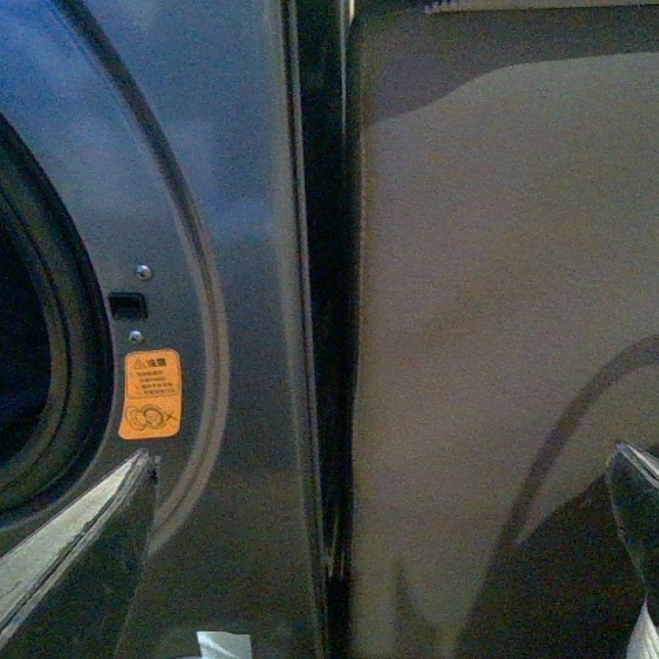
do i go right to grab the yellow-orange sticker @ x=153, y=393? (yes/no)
no
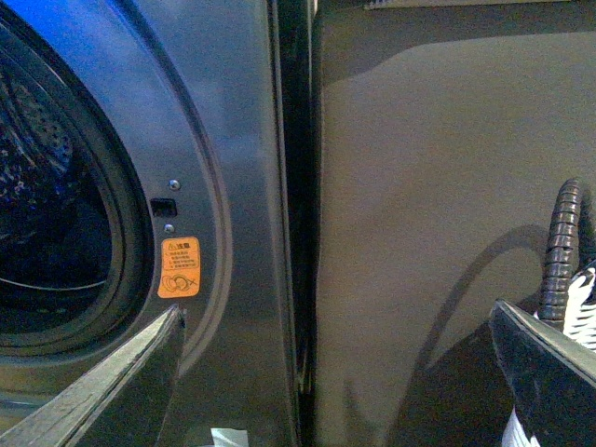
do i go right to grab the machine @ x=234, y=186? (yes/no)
no
